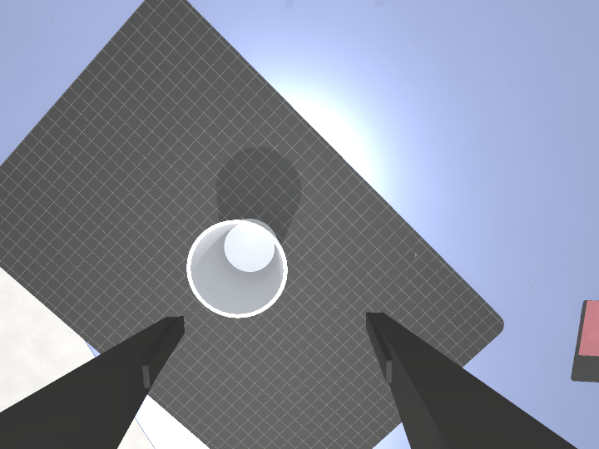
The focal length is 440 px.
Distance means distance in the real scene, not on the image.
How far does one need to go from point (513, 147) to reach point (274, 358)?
31.0 cm

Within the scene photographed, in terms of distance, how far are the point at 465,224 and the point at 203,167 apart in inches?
10.12

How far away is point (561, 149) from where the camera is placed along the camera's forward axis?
41.7cm

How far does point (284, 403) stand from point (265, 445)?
51 mm

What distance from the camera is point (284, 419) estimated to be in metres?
0.459

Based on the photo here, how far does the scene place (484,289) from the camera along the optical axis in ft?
1.440

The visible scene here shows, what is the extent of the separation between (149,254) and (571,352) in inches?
17.09

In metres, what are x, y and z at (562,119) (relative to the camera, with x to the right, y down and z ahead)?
(0.245, -0.098, 0.413)

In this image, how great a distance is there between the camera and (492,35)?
402 mm

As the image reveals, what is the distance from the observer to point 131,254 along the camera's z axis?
432 mm

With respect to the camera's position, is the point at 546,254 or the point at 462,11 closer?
the point at 462,11

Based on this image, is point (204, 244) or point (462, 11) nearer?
point (204, 244)

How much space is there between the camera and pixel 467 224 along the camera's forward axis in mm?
429

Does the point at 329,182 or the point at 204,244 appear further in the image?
the point at 329,182

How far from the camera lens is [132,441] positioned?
4.319 ft

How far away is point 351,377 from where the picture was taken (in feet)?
1.483

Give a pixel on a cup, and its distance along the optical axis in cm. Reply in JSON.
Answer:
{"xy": [237, 268], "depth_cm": 43.0}

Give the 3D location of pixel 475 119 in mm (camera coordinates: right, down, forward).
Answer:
(164, -98, 413)
